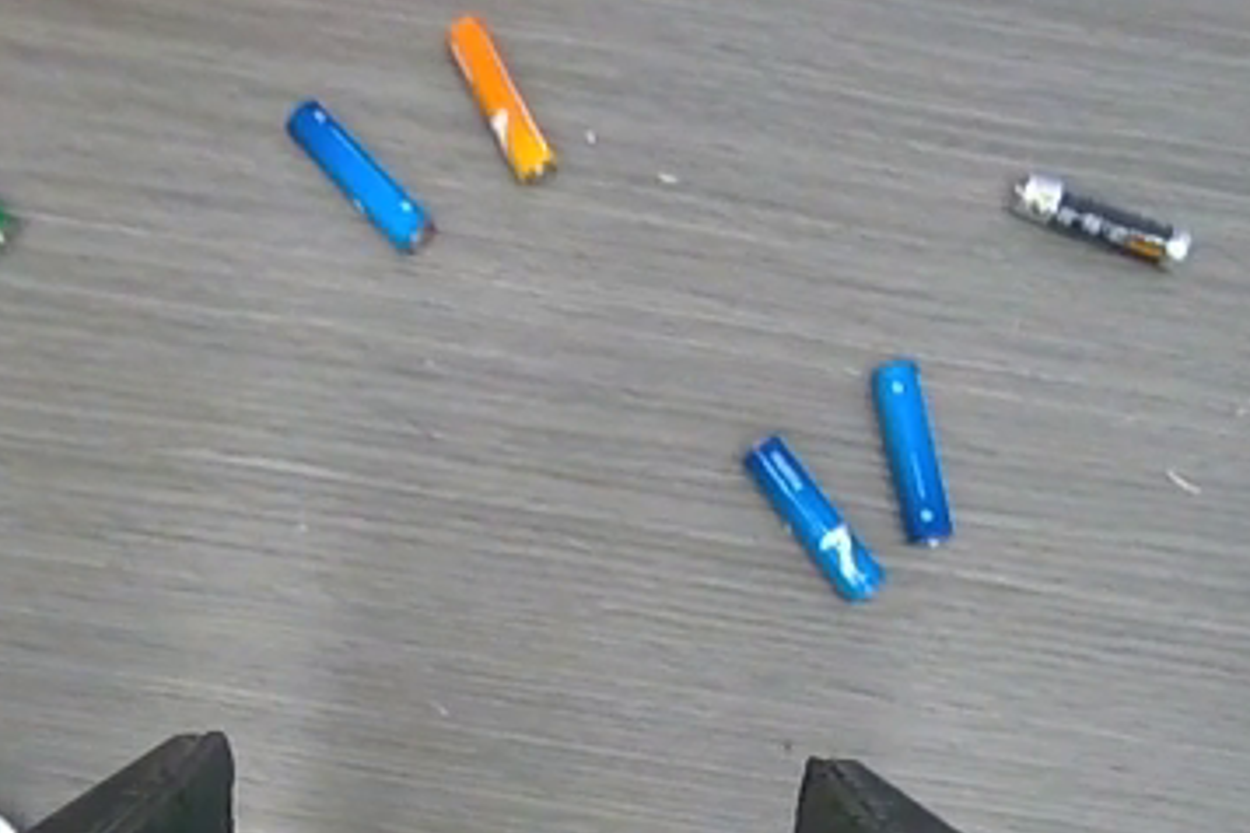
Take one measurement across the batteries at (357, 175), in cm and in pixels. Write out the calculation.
Physical size: about 4.5 cm
Endpoints: (292, 110), (423, 241)
Apparent size = sqrt((423 - 292)^2 + (241 - 110)^2) = 185 px
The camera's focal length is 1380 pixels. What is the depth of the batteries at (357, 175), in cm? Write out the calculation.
Distance = focal length * physical size / apparent size = 1380 * 4.5 / 185 = 33.6 cm
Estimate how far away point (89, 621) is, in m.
0.31
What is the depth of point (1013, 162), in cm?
33.7
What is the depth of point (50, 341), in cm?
31.9
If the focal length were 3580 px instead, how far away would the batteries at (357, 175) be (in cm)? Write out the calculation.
Distance = focal length * physical size / apparent size = 3580 * 4.5 / 185 = 87.1 cm
